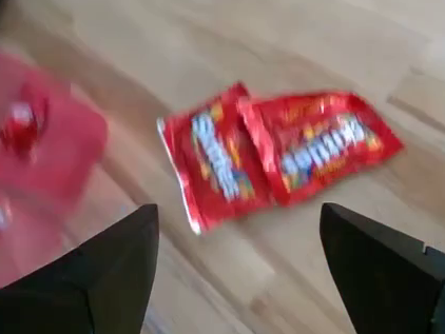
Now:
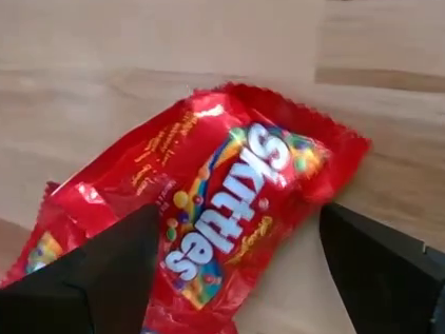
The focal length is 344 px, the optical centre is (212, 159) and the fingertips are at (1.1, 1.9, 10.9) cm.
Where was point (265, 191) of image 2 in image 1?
[349, 148]
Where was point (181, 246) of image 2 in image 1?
[295, 155]
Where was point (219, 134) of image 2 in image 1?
[337, 112]
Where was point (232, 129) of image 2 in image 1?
[344, 113]
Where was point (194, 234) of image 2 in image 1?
[305, 152]
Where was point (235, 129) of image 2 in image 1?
[346, 114]
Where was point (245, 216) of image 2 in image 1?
[334, 155]
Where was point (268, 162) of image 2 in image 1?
[355, 135]
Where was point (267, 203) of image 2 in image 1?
[347, 154]
